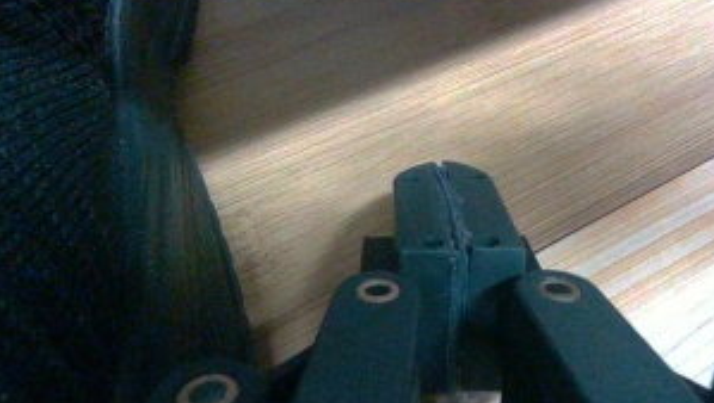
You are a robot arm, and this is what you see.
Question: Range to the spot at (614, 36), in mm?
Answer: 141 millimeters

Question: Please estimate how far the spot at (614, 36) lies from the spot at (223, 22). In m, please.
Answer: 0.113 meters

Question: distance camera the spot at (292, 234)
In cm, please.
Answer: 11.5 centimeters

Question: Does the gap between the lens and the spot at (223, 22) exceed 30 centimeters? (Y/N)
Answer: N

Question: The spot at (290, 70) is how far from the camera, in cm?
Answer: 14.2 centimeters

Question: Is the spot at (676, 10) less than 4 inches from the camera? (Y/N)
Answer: N

